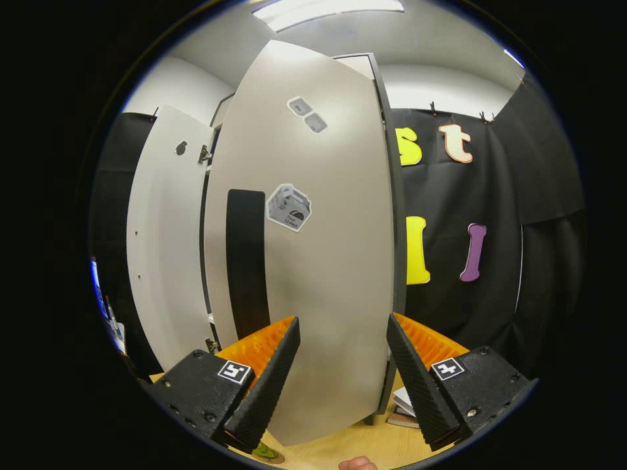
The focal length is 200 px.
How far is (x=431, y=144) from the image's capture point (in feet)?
2.428

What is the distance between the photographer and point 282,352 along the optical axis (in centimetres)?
9.8

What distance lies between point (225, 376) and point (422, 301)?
34.24 inches

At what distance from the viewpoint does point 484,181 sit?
64.2 centimetres

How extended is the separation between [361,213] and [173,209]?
46.1 centimetres

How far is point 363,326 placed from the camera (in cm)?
23.2

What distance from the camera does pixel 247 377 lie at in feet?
0.199

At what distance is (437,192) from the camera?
2.376ft

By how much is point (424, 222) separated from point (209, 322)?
2.979ft

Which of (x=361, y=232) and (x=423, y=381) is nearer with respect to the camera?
(x=423, y=381)

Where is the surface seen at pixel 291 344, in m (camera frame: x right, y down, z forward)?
(-0.018, 0.086, 0.118)

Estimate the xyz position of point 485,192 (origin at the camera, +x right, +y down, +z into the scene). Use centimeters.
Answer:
(81.0, -26.3, 64.1)

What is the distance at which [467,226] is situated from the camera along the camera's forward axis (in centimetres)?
67.4

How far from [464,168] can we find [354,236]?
0.886m

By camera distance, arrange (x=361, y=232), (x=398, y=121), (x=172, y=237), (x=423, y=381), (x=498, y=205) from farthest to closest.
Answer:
(x=398, y=121) → (x=498, y=205) → (x=172, y=237) → (x=361, y=232) → (x=423, y=381)

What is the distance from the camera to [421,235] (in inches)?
29.01

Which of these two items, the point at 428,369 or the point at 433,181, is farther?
the point at 433,181

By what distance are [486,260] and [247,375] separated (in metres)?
0.996

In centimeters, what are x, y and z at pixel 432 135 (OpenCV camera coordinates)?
(57.7, -60.9, 73.8)

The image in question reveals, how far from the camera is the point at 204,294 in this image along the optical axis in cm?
49.7

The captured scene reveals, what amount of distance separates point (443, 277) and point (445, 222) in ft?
0.895

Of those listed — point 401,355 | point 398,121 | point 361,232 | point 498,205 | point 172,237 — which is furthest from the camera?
point 398,121
